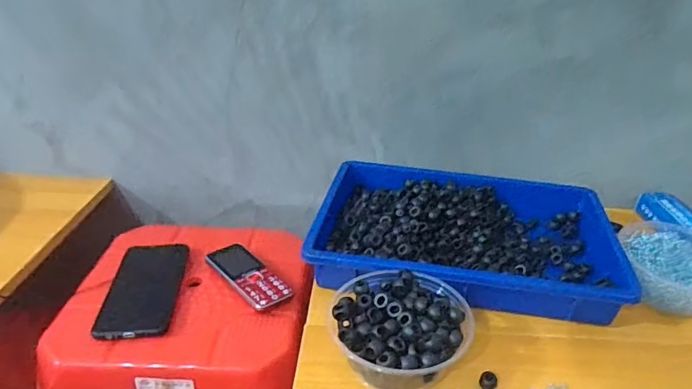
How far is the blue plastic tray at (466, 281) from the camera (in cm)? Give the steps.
Edge pixels: (303, 240), (639, 285)
Physical span parallel to the image plane ≈ 42.6 cm
Span in the image = sqrt((639 - 303)^2 + (285 - 240)^2) = 339 px
Focal length ≈ 490 px
Distance = focal length * physical span / span in the image = 490 * 42.6 / 339 = 61.6 cm
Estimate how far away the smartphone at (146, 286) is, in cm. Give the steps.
Edge pixels: (91, 335), (188, 247)
Physical span parallel to the image plane ≈ 15.5 cm
Span in the image = sqrt((188 - 91)^2 + (335 - 247)^2) = 131 px
Distance = focal length * physical span / span in the image = 490 * 15.5 / 131 = 58.0 cm
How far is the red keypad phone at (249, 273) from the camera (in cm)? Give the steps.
Edge pixels: (221, 248), (278, 304)
Physical span parallel to the image plane ≈ 9.8 cm
Span in the image = sqrt((278 - 221)^2 + (304 - 248)^2) = 80 px
Distance = focal length * physical span / span in the image = 490 * 9.8 / 80 = 60.0 cm
